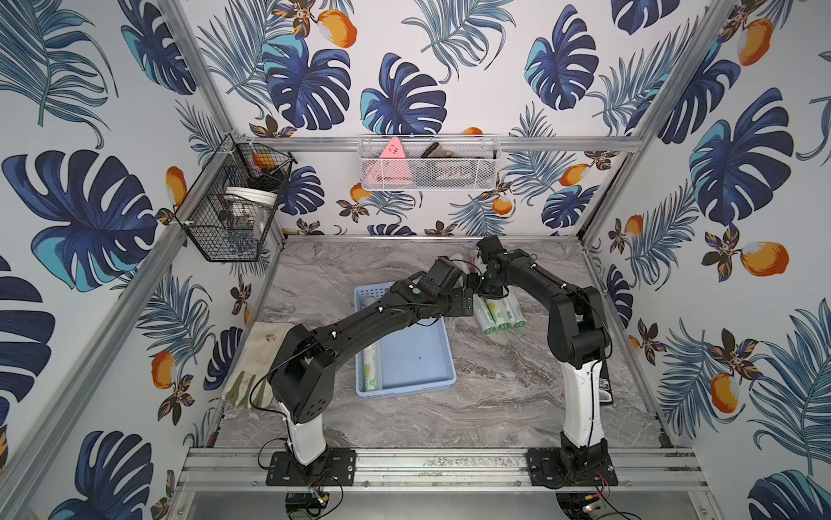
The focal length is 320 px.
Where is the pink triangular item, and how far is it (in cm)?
(389, 170), 88.7 cm
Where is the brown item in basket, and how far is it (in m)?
(435, 151), 0.923 m
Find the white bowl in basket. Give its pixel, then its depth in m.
(250, 198), 0.796 m
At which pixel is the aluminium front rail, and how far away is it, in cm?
(379, 468), 77.1 cm
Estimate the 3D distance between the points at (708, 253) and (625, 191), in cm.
38.9
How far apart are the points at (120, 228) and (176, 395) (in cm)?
39.0
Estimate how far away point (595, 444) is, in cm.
65.3
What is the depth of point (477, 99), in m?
0.882
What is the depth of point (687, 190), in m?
0.809
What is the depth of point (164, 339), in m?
0.705
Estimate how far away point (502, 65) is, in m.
0.813
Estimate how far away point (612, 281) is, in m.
1.123
